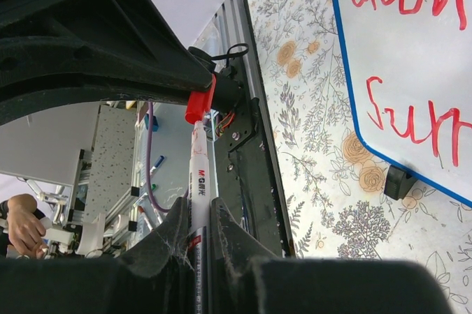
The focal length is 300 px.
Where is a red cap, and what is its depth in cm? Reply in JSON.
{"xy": [200, 98], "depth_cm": 18.9}
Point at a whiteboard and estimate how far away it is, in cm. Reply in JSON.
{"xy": [418, 42], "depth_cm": 18.4}
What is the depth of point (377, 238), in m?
0.287
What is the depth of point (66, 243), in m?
1.016
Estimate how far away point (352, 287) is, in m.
0.031
